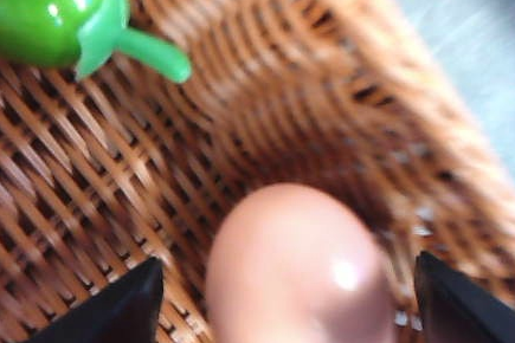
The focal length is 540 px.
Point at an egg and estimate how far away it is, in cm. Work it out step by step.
Position in the image: (298, 298)
Edges: (206, 303), (396, 303)
Size in the image = 396 − 206 = 190 px
Actual size ≈ 4.4 cm
Depth = focal length × actual size / size in the image = 540 × 4.4 / 190 = 12.5 cm
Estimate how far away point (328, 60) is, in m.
0.113
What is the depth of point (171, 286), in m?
0.142
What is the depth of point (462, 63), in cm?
19.0
